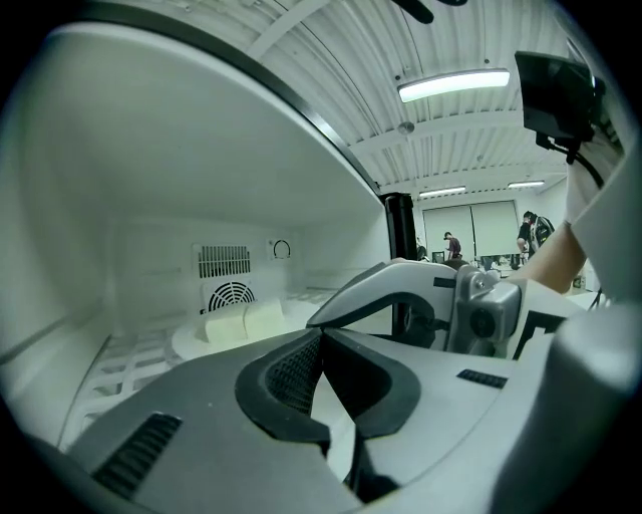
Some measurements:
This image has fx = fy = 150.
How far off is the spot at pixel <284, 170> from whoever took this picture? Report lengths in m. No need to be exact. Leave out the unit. 0.13
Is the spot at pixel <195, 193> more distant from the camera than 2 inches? Yes
